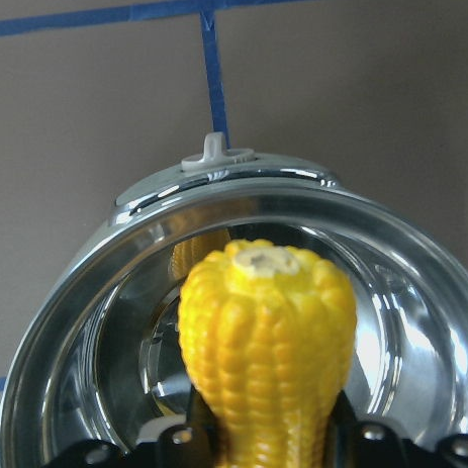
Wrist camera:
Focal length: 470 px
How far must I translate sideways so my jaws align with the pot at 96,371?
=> left 88 millimetres
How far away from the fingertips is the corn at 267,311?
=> 59 millimetres
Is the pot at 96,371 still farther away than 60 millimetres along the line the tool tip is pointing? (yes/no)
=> yes
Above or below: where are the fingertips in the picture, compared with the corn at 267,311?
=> below
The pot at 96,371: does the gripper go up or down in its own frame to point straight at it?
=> down
